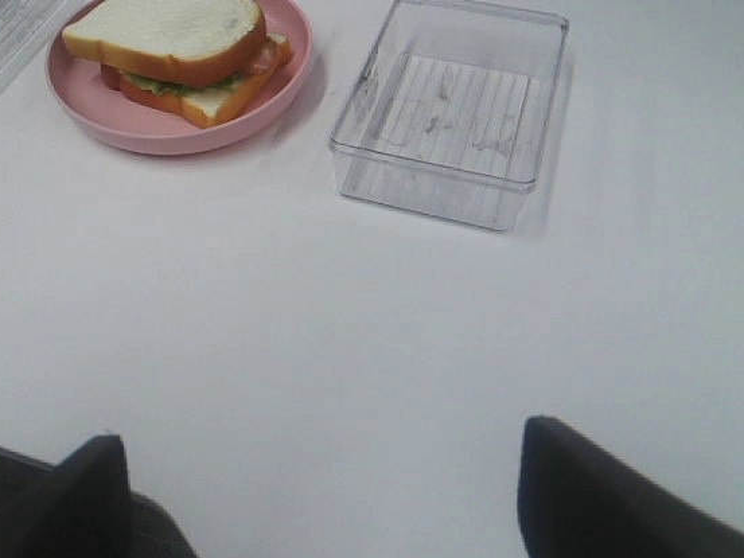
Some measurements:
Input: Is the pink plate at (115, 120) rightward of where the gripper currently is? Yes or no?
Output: no
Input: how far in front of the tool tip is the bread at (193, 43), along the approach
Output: around 40.4cm
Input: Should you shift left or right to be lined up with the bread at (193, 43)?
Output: left
